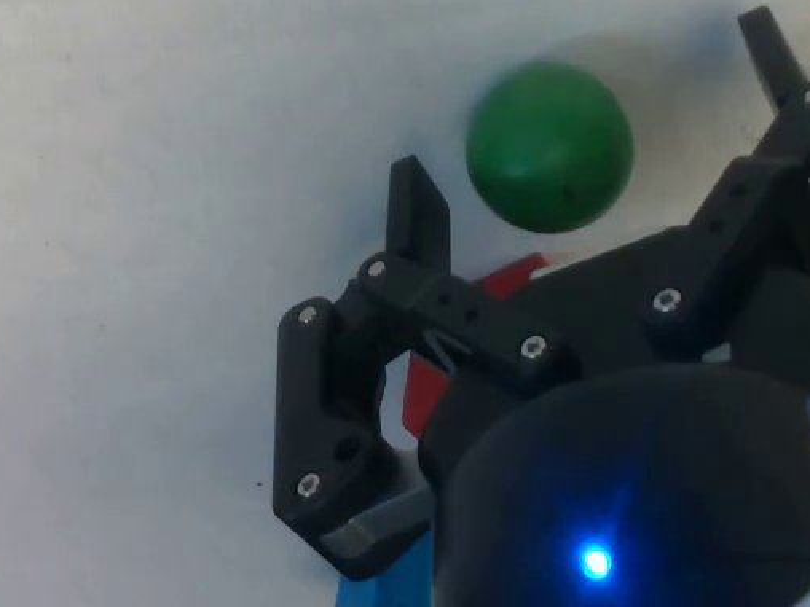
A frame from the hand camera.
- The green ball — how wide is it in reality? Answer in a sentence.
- From the image, the width of the green ball is estimated at 4.2 centimeters.
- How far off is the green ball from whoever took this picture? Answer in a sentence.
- In camera coordinates, the green ball has a depth of 23.2 centimeters.
